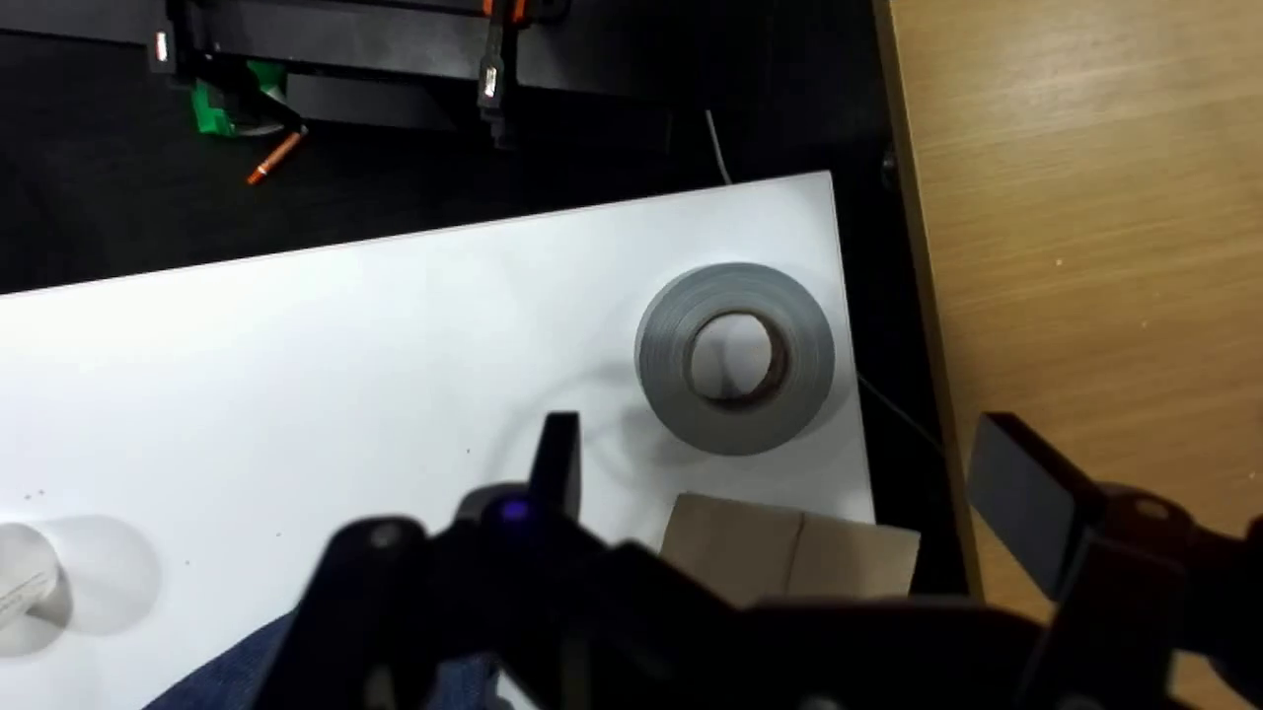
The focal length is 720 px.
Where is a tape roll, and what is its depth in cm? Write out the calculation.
Pixel: (734, 427)
Edges: (635, 359), (834, 359)
Span in pixels = 834 - 635 = 199 px
Actual span ~ 15.5 cm
Depth = focal length * actual span / span in pixels = 720 * 15.5 / 199 = 56.1 cm
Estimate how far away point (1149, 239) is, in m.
0.571
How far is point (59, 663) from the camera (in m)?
0.556
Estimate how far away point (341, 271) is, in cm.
54.0
